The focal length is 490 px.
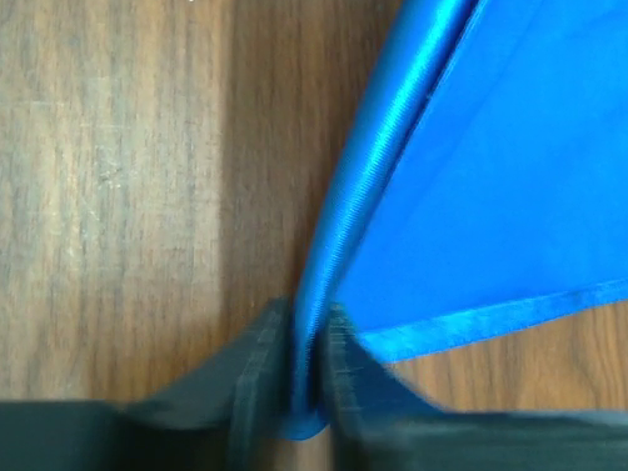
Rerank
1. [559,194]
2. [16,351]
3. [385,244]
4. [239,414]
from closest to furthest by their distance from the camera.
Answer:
[239,414] < [16,351] < [385,244] < [559,194]

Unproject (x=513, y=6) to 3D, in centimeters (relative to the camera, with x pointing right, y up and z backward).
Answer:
(8.4, 9.7, -20.1)

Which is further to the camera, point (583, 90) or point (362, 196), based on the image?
point (583, 90)

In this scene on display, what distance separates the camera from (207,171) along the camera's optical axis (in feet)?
0.506

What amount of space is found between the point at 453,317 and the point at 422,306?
0.014m

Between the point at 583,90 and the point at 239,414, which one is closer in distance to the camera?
the point at 239,414

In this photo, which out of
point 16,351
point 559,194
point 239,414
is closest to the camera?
point 239,414

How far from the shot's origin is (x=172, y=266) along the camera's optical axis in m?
0.148

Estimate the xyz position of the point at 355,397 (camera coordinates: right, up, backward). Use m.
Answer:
(0.007, -0.026, -0.077)

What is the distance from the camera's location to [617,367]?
20.2cm

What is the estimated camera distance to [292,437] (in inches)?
5.87

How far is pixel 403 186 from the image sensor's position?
0.573 ft

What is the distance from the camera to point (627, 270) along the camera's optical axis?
207 mm

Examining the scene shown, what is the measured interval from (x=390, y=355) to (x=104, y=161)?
11.0cm

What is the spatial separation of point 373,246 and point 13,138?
0.113m

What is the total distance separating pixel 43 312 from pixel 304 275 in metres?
0.072

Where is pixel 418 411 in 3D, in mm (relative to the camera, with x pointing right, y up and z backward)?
(16, -27, -73)

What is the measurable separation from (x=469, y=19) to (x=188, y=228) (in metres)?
0.136

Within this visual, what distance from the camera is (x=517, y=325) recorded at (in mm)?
186

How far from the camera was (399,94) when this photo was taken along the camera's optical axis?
6.05 inches

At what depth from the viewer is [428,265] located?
174mm

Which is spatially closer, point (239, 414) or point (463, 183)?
point (239, 414)

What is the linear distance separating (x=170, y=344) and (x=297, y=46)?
10.7 centimetres
